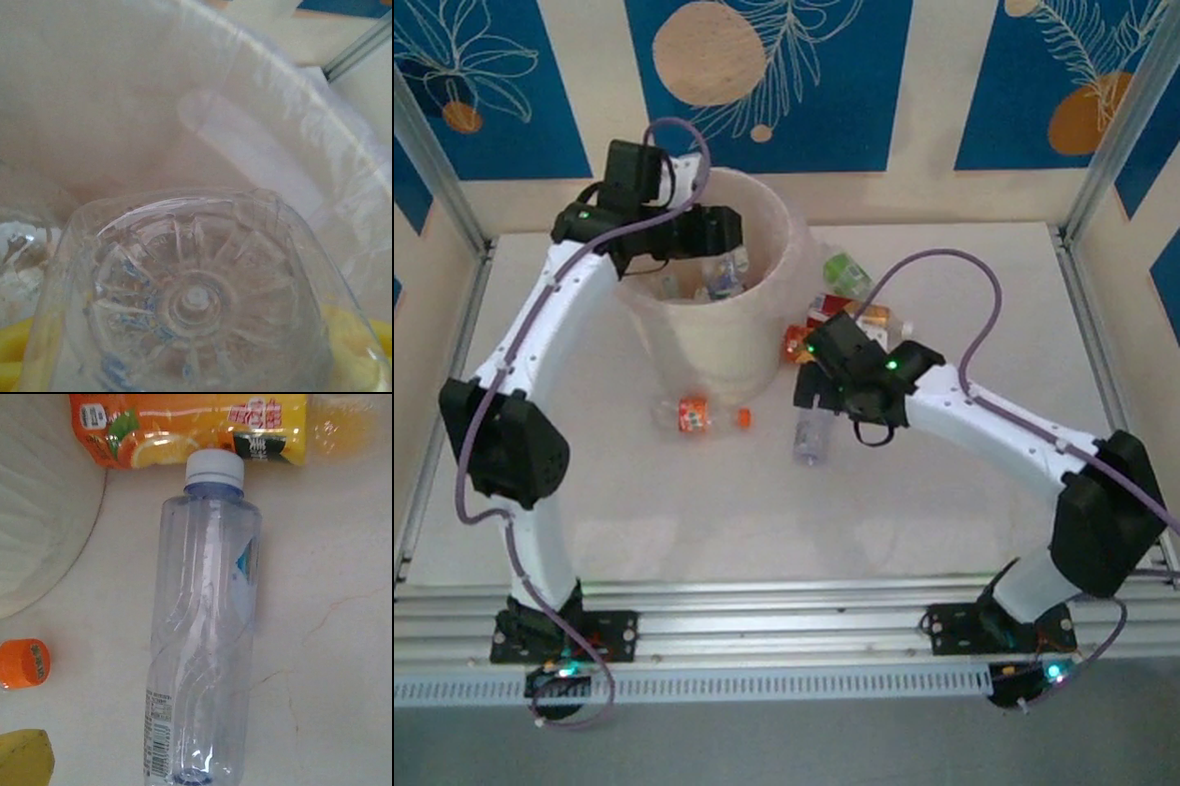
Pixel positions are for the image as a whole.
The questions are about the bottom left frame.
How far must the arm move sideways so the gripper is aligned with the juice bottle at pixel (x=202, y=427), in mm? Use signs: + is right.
-16
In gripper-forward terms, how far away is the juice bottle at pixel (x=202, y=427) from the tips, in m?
0.136
